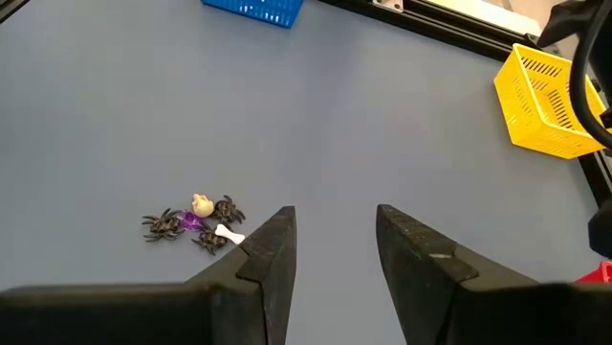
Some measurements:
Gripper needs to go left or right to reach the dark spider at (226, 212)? left
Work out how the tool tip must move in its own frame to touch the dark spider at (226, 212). Left by 0.079 meters; down by 0.070 meters; forward by 0.142 meters
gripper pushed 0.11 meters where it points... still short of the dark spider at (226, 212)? Yes
